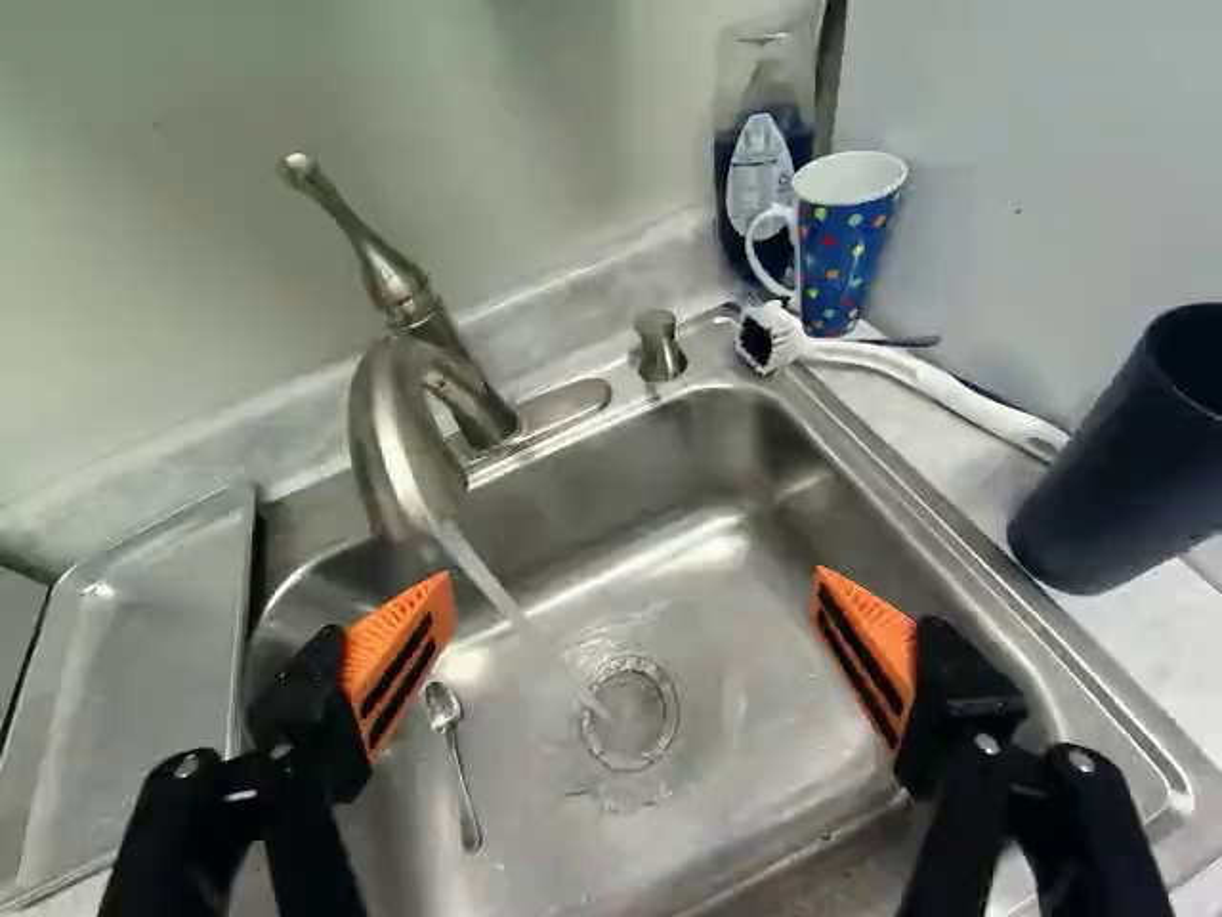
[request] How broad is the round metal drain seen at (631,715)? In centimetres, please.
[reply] Approximately 10.3 cm.
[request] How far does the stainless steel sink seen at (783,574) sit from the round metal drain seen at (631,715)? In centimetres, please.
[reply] I get 23.7 cm.
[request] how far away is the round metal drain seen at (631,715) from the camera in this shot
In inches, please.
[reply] I'd estimate 20.0 in.
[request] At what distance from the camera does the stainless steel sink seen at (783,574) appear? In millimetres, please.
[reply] Depth: 537 mm.
